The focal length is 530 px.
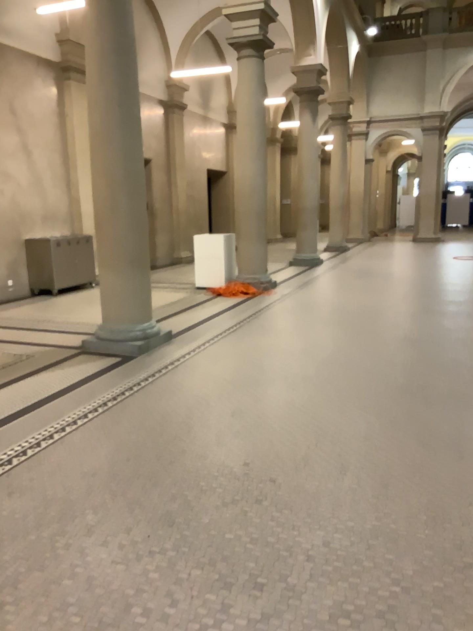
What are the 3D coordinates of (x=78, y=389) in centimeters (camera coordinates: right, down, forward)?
(-132, 68, 447)

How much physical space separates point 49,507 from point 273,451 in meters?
1.33

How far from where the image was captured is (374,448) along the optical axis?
10.8 feet

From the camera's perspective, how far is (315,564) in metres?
2.24

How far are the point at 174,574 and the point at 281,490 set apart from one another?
0.81m

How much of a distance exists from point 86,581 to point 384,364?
3457mm

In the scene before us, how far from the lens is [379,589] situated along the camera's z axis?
2.09 meters

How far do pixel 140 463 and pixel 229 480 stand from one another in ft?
1.90

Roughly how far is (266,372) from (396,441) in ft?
5.50

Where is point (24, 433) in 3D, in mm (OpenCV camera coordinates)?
(-1435, 852, 3602)

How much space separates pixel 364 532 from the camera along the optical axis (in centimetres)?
245

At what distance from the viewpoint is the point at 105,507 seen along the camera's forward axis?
106 inches

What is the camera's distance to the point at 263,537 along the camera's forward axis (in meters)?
2.43

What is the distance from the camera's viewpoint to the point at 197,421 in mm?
3795

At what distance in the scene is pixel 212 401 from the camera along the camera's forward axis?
13.7 feet

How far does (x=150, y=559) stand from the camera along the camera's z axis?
229cm

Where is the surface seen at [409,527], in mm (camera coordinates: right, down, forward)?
(812, 1025, 2477)
